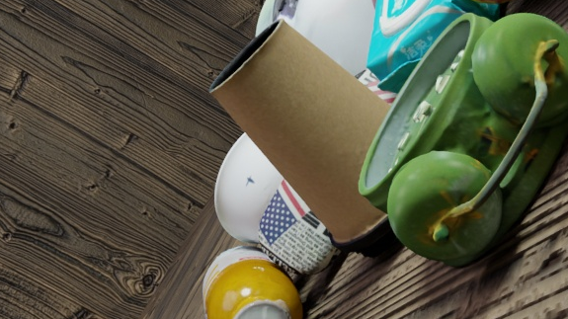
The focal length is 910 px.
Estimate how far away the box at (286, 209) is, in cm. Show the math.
Opposite edges: (394, 93), (274, 258)
True span across the line of sight ~ 14.8 cm
Span in pixels = sqrt((394 - 274)**2 + (258 - 93)**2) = 204 px
Depth = focal length * true span / span in pixels = 910 * 14.8 / 204 = 66.0 cm
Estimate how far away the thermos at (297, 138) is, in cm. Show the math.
Opposite edges: (242, 50), (386, 219)
True span across the line of sight ~ 13.3 cm
Span in pixels = sqrt((386 - 242)**2 + (219 - 50)**2) = 222 px
Depth = focal length * true span / span in pixels = 910 * 13.3 / 222 = 54.5 cm
